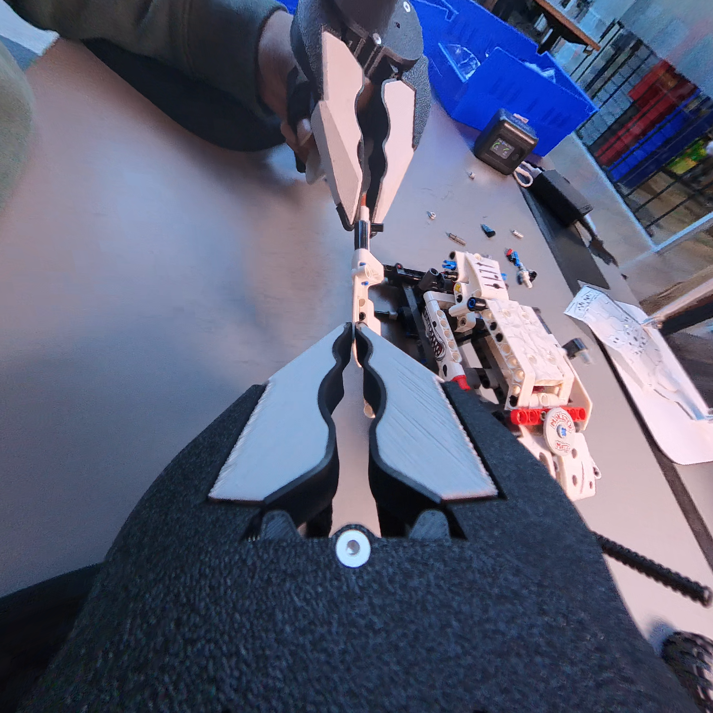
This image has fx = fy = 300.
What's the camera's distance to pixel column 619, row 97 (meters)? Tell me briefly.
Approximately 3.741 m.
How far apart are pixel column 197, row 308 and pixel column 341, row 319 in real space, point to point (meters)? Tell me briefly.
The distance is about 0.099 m.
If I'm looking through this camera, how far away is pixel column 147, row 655 (meters)? Tell me briefly.
Somewhere near 0.040 m.
How far from pixel column 180, row 164 is pixel column 619, row 97 (meters)? Tell me briefly.
Looks like 5.793 m.
Please verify whether the lens is less than 0.2 m from pixel column 387, row 410.
Yes.
Tell me which of pixel column 180, row 164 and pixel column 197, row 308 sits nearer to the lens. Tell me briefly.
The closer one is pixel column 197, row 308.
Tell me if pixel column 341, row 319 is nearer to the camera than 0.1 m.
No.
